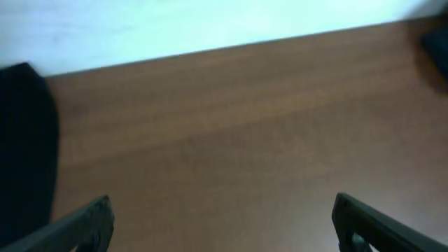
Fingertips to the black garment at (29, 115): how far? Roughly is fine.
About 0.36 m.

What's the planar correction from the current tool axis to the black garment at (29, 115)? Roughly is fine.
0.27 m to the left, then 0.05 m down.

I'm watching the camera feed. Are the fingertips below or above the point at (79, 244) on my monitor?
Above.

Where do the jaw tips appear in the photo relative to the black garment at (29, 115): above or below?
Below.

